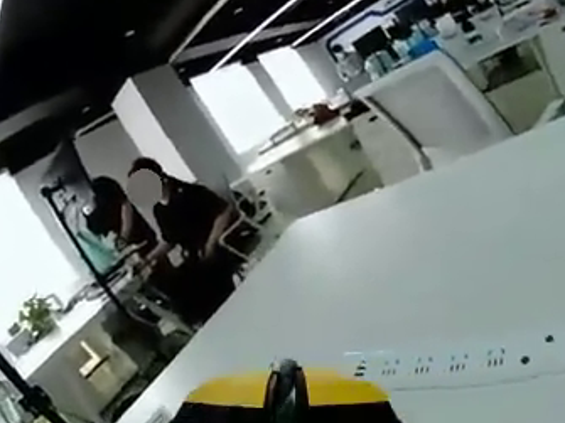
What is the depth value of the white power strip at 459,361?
Approximately 31.6 cm.
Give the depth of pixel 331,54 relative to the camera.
Estimated at 586.6 cm.
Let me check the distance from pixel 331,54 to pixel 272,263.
About 581.3 cm.
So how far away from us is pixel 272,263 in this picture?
91.9 cm from the camera.
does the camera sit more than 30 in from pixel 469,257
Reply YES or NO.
NO
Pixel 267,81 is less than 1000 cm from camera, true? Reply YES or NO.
YES
